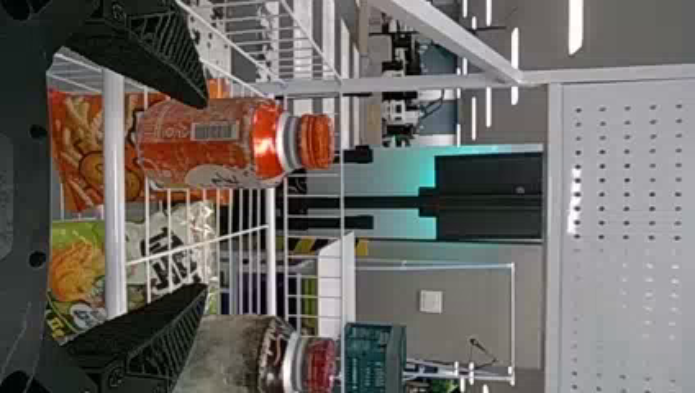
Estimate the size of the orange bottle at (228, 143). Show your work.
True size ≈ 13.1 cm
Edges: (138, 143), (333, 143)
Apparent size = 333 − 138 = 195 px
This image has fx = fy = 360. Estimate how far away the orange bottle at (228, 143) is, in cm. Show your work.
Distance from the camera = focal length × true size / apparent size = 360 × 13.1 / 195 = 24.2 cm
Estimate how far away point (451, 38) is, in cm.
28.7
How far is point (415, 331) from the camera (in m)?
2.054
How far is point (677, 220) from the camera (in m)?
0.384
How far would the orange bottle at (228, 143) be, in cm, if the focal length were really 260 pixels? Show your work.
Distance from the camera = focal length × true size / apparent size = 260 × 13.1 / 195 = 17.5 cm
